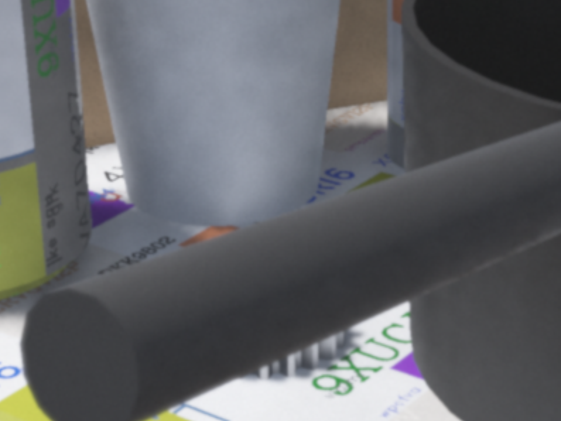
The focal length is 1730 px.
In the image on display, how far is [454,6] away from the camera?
482 mm

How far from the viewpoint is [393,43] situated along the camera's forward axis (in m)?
0.570

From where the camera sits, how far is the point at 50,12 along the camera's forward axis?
48.1cm

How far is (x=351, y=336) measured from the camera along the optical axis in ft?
1.577

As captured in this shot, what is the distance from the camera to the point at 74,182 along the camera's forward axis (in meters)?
0.509

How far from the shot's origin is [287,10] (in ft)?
1.691

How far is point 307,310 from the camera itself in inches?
10.58

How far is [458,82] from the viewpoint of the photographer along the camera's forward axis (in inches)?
15.72

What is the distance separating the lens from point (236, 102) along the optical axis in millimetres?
525
